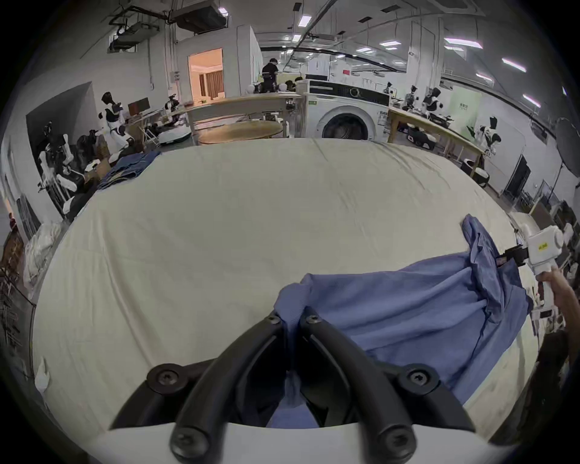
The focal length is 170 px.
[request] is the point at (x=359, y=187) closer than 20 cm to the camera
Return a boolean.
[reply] False
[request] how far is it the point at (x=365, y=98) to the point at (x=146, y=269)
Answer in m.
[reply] 1.335
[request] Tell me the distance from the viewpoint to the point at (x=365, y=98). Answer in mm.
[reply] 826
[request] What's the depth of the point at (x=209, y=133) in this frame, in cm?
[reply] 128.9
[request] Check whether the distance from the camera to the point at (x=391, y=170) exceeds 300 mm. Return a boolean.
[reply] True
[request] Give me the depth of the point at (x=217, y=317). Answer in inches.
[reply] 7.3
